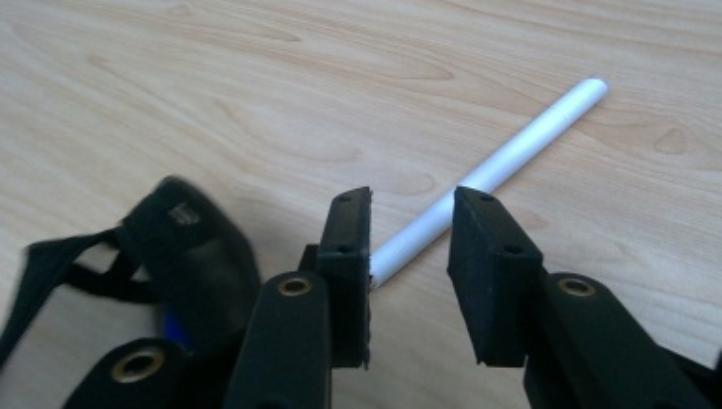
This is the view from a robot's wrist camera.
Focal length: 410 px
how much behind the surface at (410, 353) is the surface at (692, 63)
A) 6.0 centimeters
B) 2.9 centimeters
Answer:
B
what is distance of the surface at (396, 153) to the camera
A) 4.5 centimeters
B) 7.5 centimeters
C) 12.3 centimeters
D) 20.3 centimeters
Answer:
D
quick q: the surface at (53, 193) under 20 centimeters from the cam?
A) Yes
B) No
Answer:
B
